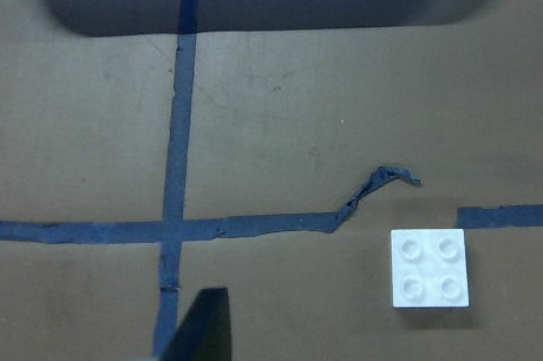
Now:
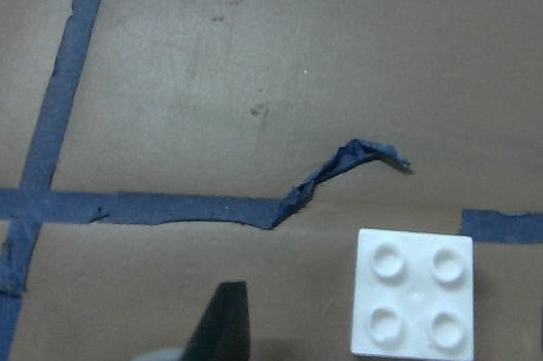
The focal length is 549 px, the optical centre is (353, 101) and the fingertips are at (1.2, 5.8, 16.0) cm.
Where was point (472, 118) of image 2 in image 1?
[460, 144]
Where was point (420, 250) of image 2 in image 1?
[431, 241]
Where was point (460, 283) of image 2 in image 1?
[457, 259]
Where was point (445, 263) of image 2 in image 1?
[447, 247]
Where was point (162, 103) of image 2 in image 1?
[247, 152]
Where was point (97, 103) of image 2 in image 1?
[203, 157]
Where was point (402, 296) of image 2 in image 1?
[421, 269]
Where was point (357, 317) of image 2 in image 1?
[395, 285]
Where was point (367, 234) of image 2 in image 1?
[396, 233]
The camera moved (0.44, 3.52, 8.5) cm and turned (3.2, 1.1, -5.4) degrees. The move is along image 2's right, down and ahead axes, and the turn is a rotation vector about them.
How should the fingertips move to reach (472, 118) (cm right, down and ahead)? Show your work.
In image 1: (460, 144)
Lens distortion: small
Corrected for the turn = (460, 144) rotated by (-3.2, -1.1, 5.4) degrees = (444, 184)
Shift in y = 184 - 118 = 66 px
Pixels from centre = 184 - 101 = 83 px
Depth = (focal length * move down - pixels from centre * move ahead) / shift = (549 * 3.52 - 83 * 8.5) / 66 = (1932.48 - 705.5) / 66 = 1226.98 / 66 = 18.6 cm
Right of the camera = (x - centre x) * depth / focal length = (472 - 353) * 18.6 / 549 = 4.0 cm
Down from the camera = (y - centre y) * depth / focal length = (118 - 101) * 18.6 / 549 = 0.6 cm
From the fingertips = (right, down, depth) - fingertips = (4.0, 0.6, 18.6) - (1.2, 5.8, 16.0) = (2.8, -5.2, 2.6) cm
Between the fingers? no
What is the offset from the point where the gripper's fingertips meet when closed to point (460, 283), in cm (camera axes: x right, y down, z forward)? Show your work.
In image 1: (457, 259)
Lens distortion: small
Corrected for the turn = (457, 259) rotated by (-3.2, -1.1, 5.4) degrees = (431, 301)
Shift in x = 431 - 460 = -29 px
Pixels from centre = 431 - 353 = 78 px
Depth = (focal length * move right - pixels from centre * move ahead) / shift = (549 * 0.44 - 78 * 8.5) / (-29) = (241.56 - 663) / (-29) = -421.44 / (-29) = 14.5 cm
Right of the camera = (x - centre x) * depth / focal length = (460 - 353) * 14.5 / 549 = 2.8 cm
Down from the camera = (y - centre y) * depth / focal length = (283 - 101) * 14.5 / 549 = 4.8 cm
From the fingertips = (right, down, depth) - fingertips = (2.8, 4.8, 14.5) - (1.2, 5.8, 16.0) = (1.6, -1.0, -1.5) cm
Between the fingers? maybe
